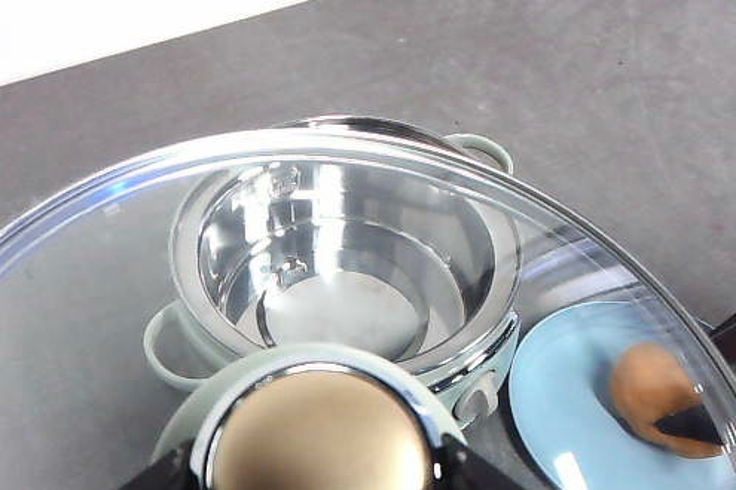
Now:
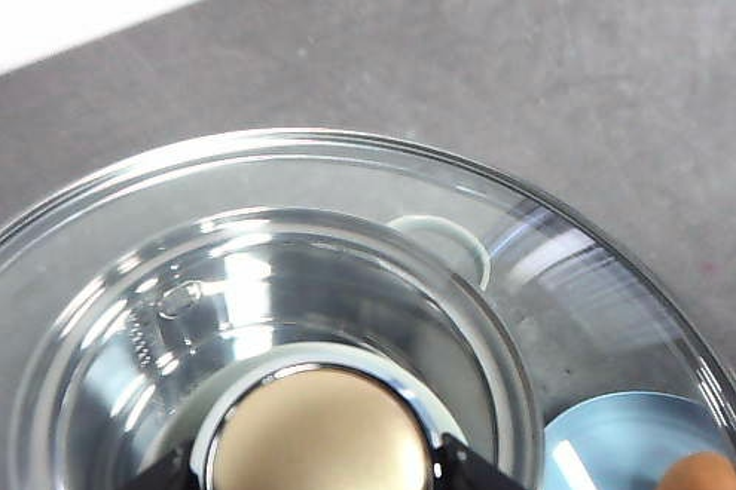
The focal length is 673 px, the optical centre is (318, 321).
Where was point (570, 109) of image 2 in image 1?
[622, 98]
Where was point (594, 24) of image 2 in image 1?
[657, 34]
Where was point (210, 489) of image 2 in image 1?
moved
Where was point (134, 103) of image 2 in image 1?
[264, 67]
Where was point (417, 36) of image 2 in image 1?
[499, 33]
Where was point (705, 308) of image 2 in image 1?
[710, 257]
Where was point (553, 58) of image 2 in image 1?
[615, 58]
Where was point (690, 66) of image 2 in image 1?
out of view
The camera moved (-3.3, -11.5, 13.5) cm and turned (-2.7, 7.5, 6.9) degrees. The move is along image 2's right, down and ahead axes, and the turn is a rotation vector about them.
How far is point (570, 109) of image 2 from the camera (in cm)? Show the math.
Match in image 1: (622, 98)
Lens distortion: small
Corrected for the turn = (622, 98) rotated by (2.7, -7.5, -6.9) degrees = (496, 44)
Shift in x = 496 - 570 = -74 px
Pixels from centre = 496 - 318 = 178 px
Depth = (focal length * move right - pixels from centre * move ahead) / shift = (673 * (-3.3) - 178 * 13.5) / (-74) = (-2220.9 - 2403) / (-74) = -4623.9 / (-74) = 62.5 cm
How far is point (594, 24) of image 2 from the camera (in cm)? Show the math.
Match in image 1: (657, 34)
Lens distortion: small
Corrected for the turn = (657, 34) rotated by (2.7, -7.5, -6.9) degrees = (522, -21)
Shift in x = 522 - 594 = -72 px
Pixels from centre = 522 - 318 = 204 px
Depth = (focal length * move right - pixels from centre * move ahead) / shift = (673 * (-3.3) - 204 * 13.5) / (-72) = (-2220.9 - 2754) / (-72) = -4974.9 / (-72) = 69.1 cm
